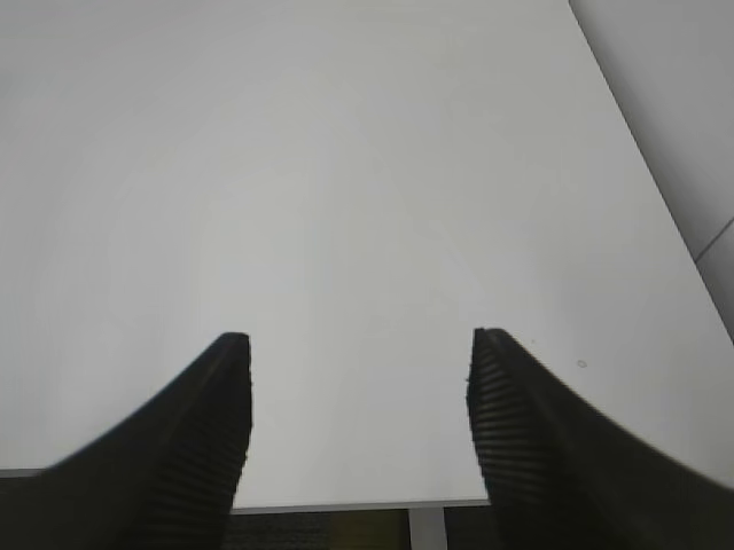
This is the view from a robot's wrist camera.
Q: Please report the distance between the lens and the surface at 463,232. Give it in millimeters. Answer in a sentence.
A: The surface at 463,232 is at a depth of 450 mm.
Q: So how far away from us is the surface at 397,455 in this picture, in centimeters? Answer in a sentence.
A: The distance from the camera to the surface at 397,455 is 34.2 cm.
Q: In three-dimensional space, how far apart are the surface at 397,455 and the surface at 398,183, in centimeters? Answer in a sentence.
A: The distance separating the surface at 397,455 and the surface at 398,183 is roughly 22.5 cm.
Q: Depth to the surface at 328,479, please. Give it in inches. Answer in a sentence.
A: The estimated depth of the surface at 328,479 from the camera is 13.0 in.
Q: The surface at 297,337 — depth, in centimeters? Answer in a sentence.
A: The surface at 297,337 appears at a camera distance of 38.3 cm.
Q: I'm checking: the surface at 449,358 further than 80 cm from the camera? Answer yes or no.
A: no
